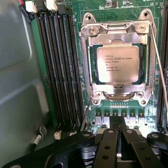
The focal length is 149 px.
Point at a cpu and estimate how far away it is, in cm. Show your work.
Position in the image: (117, 64)
Edges: (96, 64), (139, 64)
Size in the image = 139 - 96 = 43 px
Real size: about 4.4 cm
Distance = focal length * real size / size in the image = 149 * 4.4 / 43 = 15.2 cm
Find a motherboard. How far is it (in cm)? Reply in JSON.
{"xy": [109, 2], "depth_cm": 14.3}
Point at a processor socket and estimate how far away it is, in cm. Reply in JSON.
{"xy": [114, 38], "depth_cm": 14.7}
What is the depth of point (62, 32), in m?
0.154
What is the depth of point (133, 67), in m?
0.154
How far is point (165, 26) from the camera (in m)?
0.142
